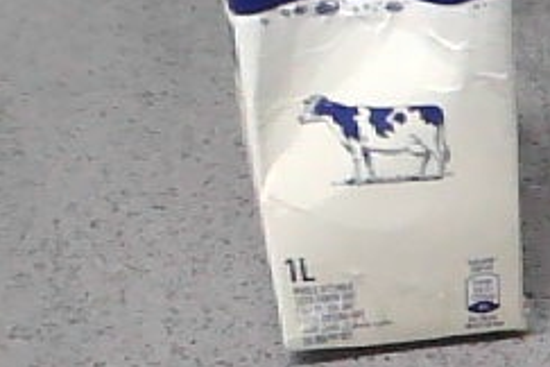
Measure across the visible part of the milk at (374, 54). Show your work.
True span ≈ 7.0 cm
Opposite edges: (237, 59), (513, 49)
Apparent span = sqrt((513 - 237)^2 + (59 - 49)^2) = 276 px
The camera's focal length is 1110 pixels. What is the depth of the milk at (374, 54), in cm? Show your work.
Distance from the camera = focal length * true span / apparent span = 1110 * 7.0 / 276 = 28.2 cm
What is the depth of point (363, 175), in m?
0.298
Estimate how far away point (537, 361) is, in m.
0.329
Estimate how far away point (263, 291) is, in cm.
37.2
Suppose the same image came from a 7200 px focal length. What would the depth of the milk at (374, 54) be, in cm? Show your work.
Distance from the camera = focal length * true span / apparent span = 7200 * 7.0 / 276 = 182.6 cm
